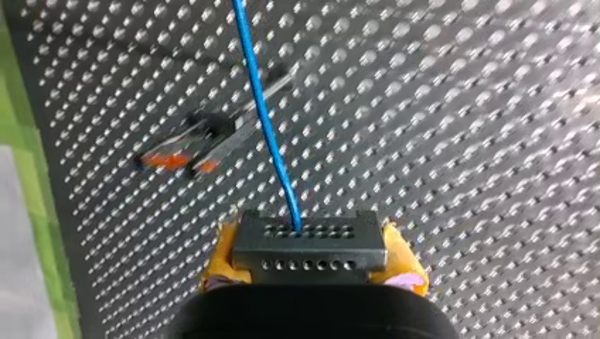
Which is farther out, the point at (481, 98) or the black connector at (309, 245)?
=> the point at (481, 98)
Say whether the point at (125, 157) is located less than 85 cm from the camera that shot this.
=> yes
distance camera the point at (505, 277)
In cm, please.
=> 34.6 cm
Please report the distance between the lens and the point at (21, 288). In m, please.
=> 0.556 m
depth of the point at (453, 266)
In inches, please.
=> 14.0 in
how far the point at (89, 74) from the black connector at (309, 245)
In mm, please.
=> 335 mm
